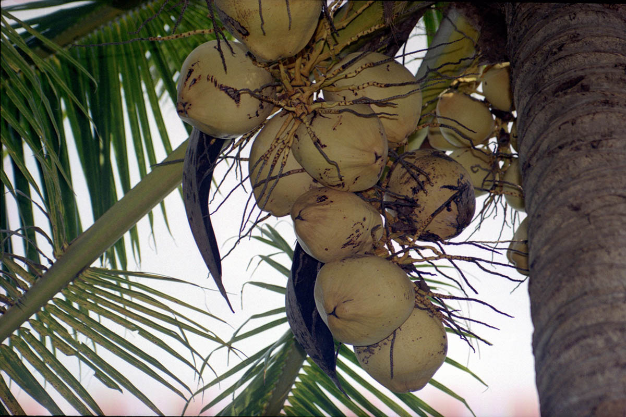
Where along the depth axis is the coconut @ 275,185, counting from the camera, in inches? approximately 81.6 inches
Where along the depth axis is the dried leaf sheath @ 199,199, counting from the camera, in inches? approximately 80.4 inches
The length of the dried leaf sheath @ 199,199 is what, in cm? approximately 40.3 centimeters
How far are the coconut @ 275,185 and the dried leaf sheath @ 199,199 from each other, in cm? approximately 16.8 centimeters
